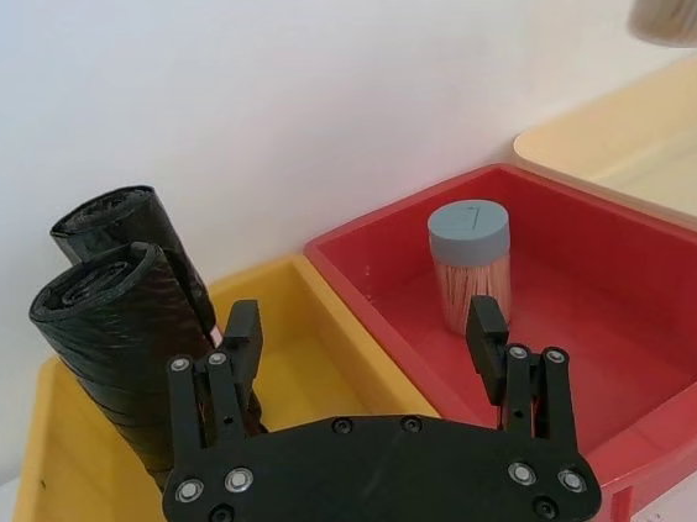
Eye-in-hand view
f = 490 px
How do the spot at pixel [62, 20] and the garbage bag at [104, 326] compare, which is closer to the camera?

garbage bag at [104, 326]

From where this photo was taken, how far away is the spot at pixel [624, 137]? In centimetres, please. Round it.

49

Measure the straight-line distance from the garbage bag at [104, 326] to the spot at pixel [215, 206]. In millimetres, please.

173

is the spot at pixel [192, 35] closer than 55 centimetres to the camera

Yes

